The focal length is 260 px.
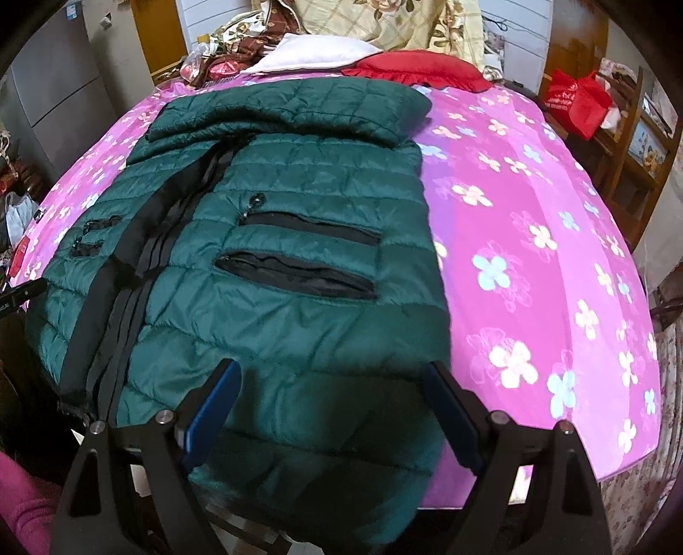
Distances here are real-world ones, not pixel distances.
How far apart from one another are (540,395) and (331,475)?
159 mm

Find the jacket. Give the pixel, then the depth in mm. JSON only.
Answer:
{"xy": [278, 278], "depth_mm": 163}

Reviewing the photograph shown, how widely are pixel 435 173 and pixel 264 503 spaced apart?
0.327m

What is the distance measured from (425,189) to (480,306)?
0.454 feet

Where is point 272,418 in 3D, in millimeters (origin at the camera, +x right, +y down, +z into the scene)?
(-28, 62, 116)

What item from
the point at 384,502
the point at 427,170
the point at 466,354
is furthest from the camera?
the point at 427,170

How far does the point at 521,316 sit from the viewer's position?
0.168 m

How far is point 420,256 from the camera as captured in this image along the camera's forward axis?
16.5cm

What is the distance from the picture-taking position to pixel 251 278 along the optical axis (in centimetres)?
16.3

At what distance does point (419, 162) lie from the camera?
9.50 inches

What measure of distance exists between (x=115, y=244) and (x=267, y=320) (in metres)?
0.180

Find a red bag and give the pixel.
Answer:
[576,102]

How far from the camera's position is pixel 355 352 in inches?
5.13

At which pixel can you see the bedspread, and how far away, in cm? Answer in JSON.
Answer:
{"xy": [533, 238], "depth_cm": 20.8}

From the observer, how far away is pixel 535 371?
0.144 m

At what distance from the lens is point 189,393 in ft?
0.268

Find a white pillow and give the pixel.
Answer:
(316, 53)

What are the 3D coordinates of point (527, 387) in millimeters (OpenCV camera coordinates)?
(143, 69, 140)

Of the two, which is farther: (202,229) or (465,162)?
(465,162)

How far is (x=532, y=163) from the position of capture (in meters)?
0.289

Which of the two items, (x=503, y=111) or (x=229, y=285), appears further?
(x=503, y=111)

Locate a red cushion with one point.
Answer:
[422,68]
